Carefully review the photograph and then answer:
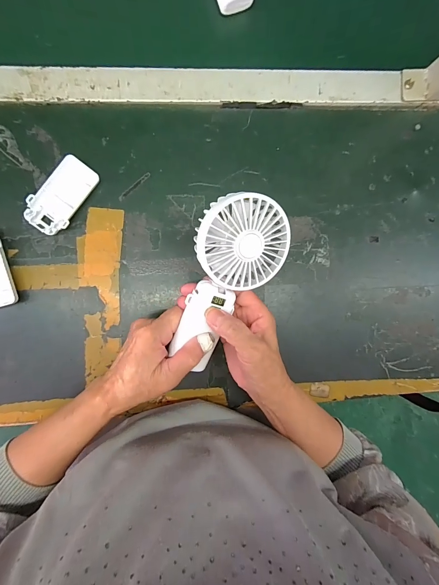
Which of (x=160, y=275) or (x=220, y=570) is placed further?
(x=160, y=275)

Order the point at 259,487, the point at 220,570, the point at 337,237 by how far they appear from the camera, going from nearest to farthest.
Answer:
1. the point at 220,570
2. the point at 259,487
3. the point at 337,237

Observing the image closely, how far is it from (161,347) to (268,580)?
7.34 inches

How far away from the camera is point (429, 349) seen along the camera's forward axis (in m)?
0.399

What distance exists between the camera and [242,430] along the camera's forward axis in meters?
0.317

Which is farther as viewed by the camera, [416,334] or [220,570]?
[416,334]

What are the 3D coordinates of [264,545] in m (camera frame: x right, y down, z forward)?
(0.034, 0.191, 0.212)

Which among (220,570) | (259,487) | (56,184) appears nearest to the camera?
(220,570)

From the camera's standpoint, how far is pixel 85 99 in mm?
348

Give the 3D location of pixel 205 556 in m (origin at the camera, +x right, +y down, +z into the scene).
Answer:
(-0.010, 0.192, 0.205)

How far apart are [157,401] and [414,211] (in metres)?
0.437

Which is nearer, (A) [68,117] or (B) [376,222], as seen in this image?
(A) [68,117]

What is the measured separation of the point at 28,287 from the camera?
1.162 ft

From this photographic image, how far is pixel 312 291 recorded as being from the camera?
0.386 meters

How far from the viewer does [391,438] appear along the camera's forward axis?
1144mm

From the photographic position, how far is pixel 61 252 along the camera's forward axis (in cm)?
35.6

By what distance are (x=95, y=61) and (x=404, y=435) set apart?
153.4 cm

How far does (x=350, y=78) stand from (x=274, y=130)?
11.5 centimetres

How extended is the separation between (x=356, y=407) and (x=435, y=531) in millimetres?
975

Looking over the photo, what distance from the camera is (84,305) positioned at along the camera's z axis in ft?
1.188

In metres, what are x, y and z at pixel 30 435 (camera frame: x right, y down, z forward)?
(-0.191, 0.144, 0.285)

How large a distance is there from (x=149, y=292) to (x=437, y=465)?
141.4cm

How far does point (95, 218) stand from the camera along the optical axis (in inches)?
14.14
